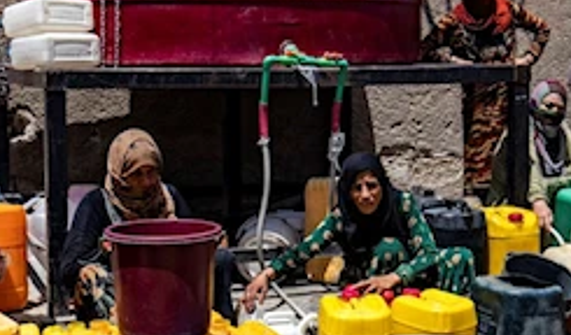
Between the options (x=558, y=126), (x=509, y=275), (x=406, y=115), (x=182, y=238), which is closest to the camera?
(x=182, y=238)

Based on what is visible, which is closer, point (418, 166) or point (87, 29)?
point (87, 29)

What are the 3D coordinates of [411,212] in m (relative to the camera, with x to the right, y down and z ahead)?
(0.51, 0.18, 4.50)

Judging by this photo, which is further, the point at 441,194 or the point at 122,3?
the point at 441,194

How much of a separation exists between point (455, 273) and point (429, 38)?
199 cm

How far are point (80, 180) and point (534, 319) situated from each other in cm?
332

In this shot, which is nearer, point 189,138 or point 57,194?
point 57,194

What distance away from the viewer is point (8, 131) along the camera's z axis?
20.4ft

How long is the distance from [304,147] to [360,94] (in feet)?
1.61

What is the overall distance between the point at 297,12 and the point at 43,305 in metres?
1.89

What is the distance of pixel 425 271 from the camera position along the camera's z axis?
171 inches

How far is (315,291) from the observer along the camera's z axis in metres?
5.08

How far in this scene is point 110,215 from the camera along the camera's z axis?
441cm

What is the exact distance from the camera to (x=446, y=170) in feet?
23.3

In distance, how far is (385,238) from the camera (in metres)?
4.48

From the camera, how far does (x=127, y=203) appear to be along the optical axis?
4.39 meters

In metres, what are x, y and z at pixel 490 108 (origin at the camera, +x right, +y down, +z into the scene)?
(1.13, -0.33, 6.04)

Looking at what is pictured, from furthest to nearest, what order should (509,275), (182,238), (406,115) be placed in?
(406,115) → (509,275) → (182,238)

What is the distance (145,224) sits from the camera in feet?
11.9

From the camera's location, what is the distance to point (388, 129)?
22.8 ft

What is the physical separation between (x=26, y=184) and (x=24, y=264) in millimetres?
1260

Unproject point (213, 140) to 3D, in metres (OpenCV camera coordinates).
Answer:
(-0.44, -0.17, 6.79)

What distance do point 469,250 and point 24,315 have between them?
2.06 meters
